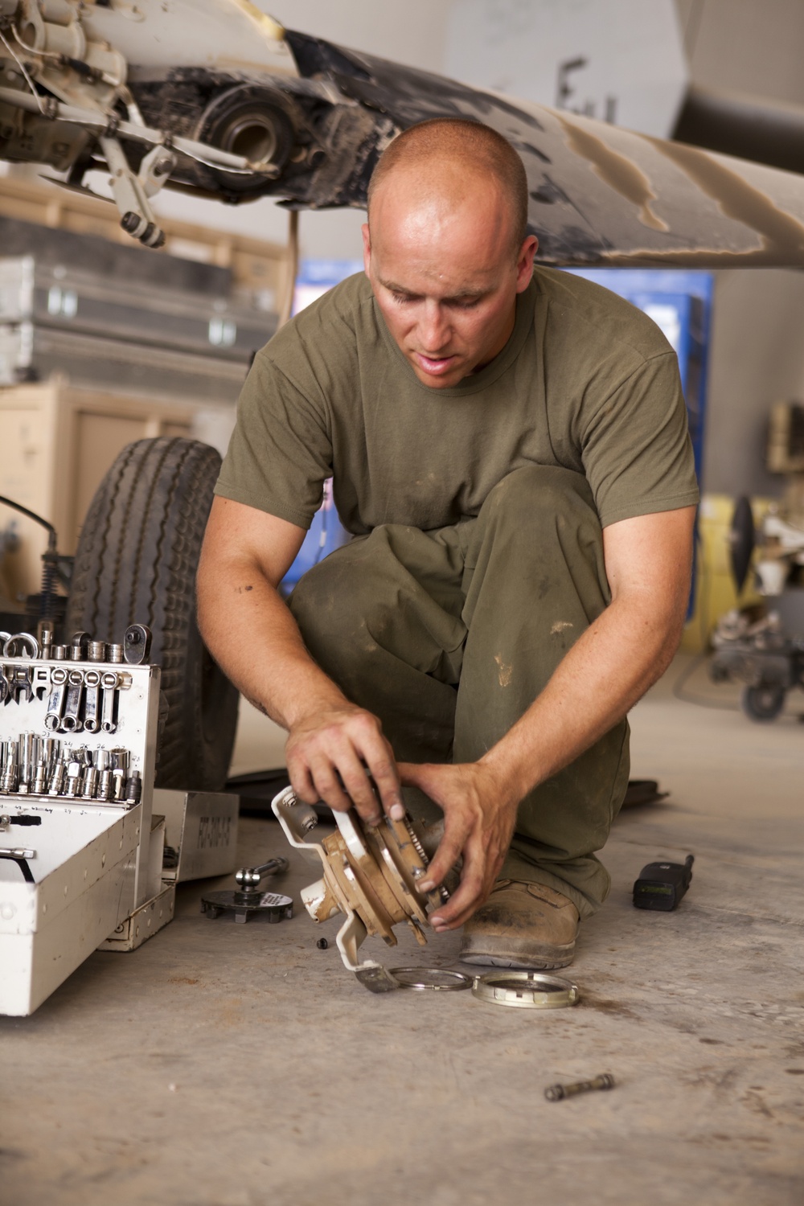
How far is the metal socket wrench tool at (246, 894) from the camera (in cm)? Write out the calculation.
Opposite edges: (201, 901), (293, 901)
True size parallel to the image plane ≈ 11.4 cm
Size in the image = 293 − 201 = 92 px
Focal length ≈ 1160 px
Depth = focal length × true size / size in the image = 1160 × 11.4 / 92 = 143.7 cm
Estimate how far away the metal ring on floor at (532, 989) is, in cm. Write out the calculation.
Opposite edges: (472, 987), (578, 992)
True size parallel to the image plane ≈ 10.7 cm
Size in the image = √((578 − 472)² + (992 − 987)²) = 106 px
Depth = focal length × true size / size in the image = 1160 × 10.7 / 106 = 117.1 cm
